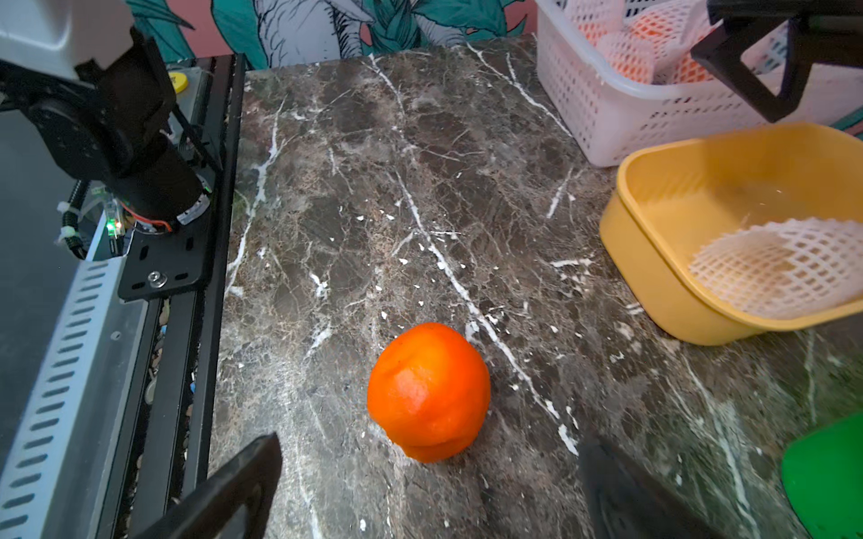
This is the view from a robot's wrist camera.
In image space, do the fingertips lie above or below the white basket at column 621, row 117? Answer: In the 2D image, the fingertips are below the white basket at column 621, row 117.
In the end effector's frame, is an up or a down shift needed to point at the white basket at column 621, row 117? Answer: Move the gripper up.
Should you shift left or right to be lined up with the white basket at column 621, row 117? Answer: Pretty sure it's right.
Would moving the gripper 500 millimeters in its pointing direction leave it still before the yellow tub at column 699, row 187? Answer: no
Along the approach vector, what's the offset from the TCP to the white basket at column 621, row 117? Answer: Something like 25 centimeters.
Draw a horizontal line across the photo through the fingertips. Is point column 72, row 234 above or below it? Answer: Point column 72, row 234 appears above the fingertips in the photo.
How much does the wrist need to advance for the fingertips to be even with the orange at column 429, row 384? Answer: Approximately 6 centimeters.
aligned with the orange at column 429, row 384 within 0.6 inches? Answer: no
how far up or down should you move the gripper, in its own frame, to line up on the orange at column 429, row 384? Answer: The gripper should go 4 centimeters down.
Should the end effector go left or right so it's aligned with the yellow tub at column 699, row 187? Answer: It's right for the yellow tub at column 699, row 187.
